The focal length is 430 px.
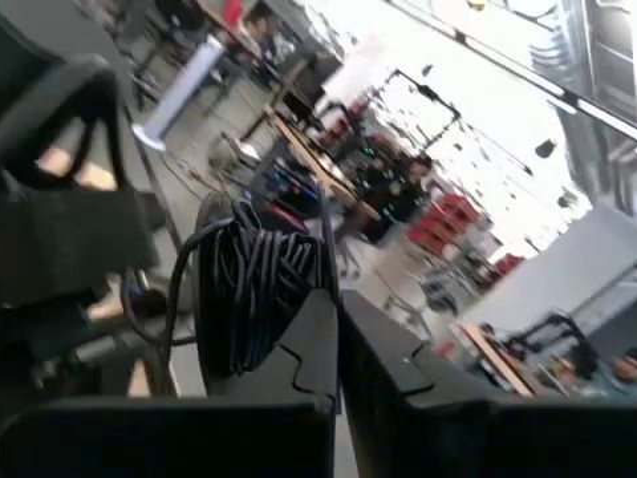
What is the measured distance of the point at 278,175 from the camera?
3.36m

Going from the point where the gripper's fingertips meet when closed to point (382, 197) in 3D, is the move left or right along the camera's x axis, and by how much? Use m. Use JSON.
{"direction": "right", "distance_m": 0.535}

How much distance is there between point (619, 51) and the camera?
3479mm

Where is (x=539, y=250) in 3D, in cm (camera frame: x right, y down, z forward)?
(223.0, 11.3, 446.5)

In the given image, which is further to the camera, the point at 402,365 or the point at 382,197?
the point at 382,197

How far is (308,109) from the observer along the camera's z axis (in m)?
3.72

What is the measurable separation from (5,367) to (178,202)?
273.0 centimetres

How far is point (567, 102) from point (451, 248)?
1.83 metres

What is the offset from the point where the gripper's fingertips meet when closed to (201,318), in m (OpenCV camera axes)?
(-0.037, 0.005, 0.011)

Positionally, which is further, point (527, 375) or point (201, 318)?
point (527, 375)

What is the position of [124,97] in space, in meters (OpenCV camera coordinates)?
(-0.090, -0.065, 0.190)

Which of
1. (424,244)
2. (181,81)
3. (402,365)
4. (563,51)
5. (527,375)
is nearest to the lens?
(402,365)

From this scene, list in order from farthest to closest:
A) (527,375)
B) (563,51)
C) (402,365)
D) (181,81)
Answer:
(563,51) → (181,81) → (527,375) → (402,365)

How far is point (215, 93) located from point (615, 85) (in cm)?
354.3

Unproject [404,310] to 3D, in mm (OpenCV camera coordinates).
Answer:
(858, 719, 4412)

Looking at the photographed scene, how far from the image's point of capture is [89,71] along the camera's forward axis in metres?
0.17

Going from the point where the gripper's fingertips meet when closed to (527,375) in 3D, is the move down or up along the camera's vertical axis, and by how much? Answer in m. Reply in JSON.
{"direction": "down", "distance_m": 0.821}

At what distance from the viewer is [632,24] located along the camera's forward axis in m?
2.96

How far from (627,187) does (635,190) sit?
0.07 m

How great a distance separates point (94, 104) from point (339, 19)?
4729 millimetres

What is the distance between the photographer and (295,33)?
4417 mm

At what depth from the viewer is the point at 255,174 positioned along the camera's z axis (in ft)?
12.41

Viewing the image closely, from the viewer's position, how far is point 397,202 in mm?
3783

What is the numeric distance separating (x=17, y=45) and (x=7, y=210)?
0.06 m

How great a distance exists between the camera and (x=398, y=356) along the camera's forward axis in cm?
6.9

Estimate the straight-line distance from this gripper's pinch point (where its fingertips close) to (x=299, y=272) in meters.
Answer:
0.02

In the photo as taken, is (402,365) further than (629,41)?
No
